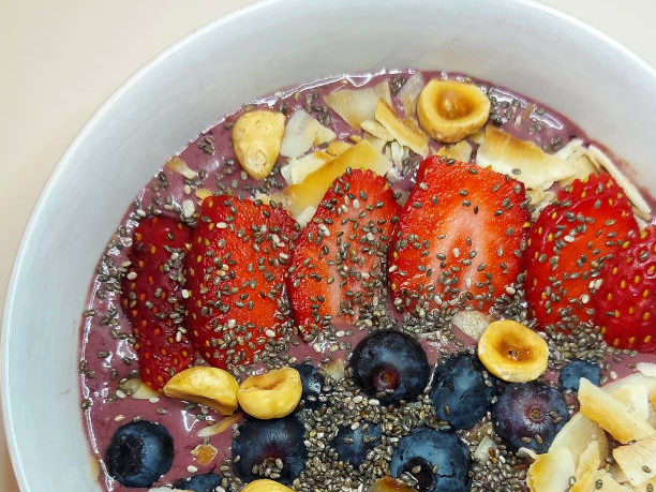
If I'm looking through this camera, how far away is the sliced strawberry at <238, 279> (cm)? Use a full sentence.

The distance between the lens and the sliced strawberry at <238, 279> is 21.2 centimetres.

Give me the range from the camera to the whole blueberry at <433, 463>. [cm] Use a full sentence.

The whole blueberry at <433, 463> lies at roughly 20.5 centimetres from the camera.

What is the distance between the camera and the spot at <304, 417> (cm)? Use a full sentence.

The distance between the camera and the spot at <304, 417> comes out to 21.1 centimetres.

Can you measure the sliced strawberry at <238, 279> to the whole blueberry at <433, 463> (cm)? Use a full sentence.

Taking depth into account, the sliced strawberry at <238, 279> and the whole blueberry at <433, 463> are 5.2 centimetres apart.

